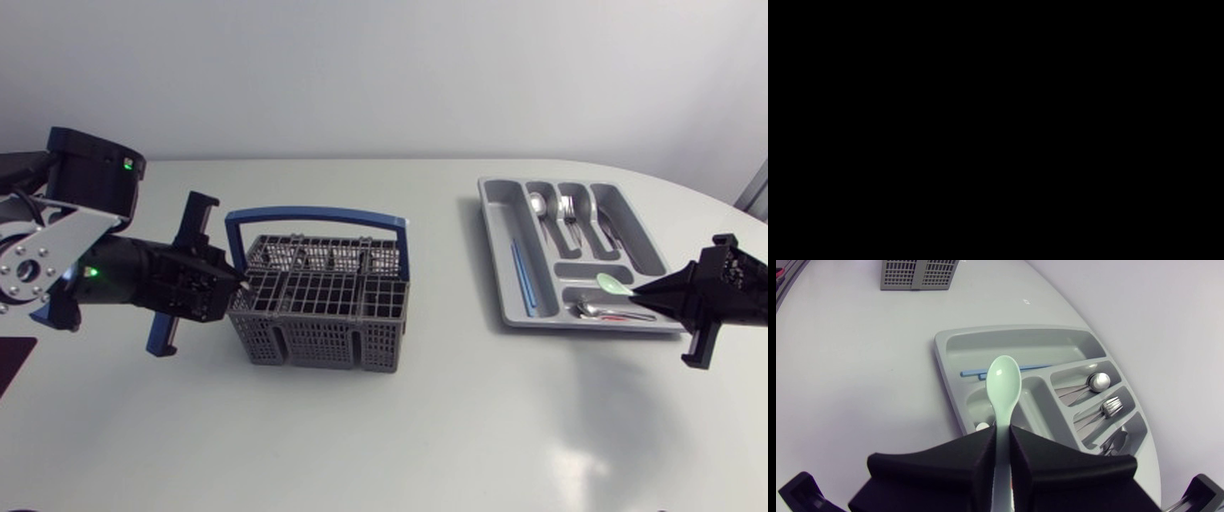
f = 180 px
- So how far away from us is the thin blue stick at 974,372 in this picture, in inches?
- ~9.4 inches
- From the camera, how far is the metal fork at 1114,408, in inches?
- ~12.9 inches
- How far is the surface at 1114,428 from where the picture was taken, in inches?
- ~11.1 inches
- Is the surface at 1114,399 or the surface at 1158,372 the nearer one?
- the surface at 1114,399
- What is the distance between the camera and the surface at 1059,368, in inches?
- ~10.0 inches
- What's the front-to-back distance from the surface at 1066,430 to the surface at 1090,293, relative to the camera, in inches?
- ~12.7 inches
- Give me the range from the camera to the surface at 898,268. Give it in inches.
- ~9.0 inches
